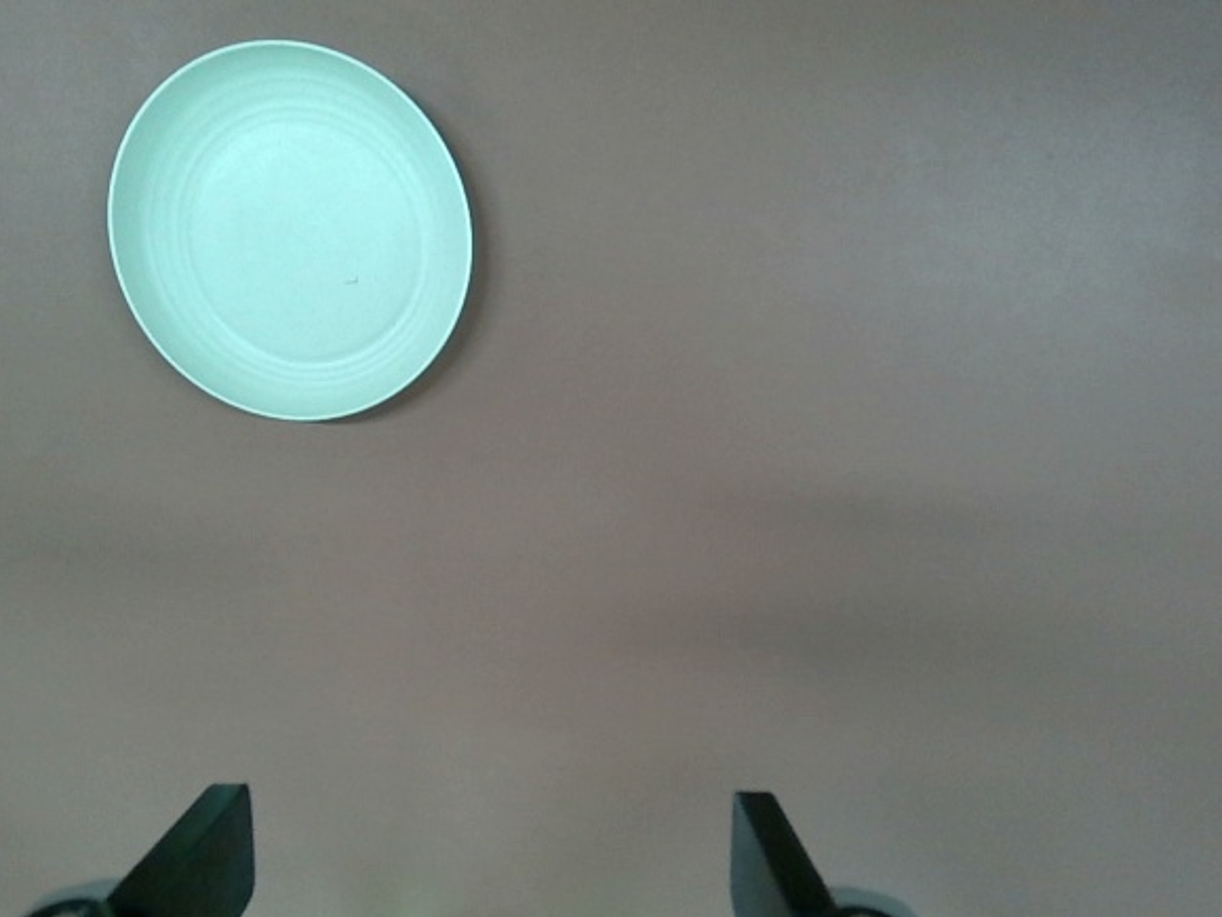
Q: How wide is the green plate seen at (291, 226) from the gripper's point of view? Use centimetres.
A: ~22.6 centimetres
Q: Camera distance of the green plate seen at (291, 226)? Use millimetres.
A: ~524 millimetres
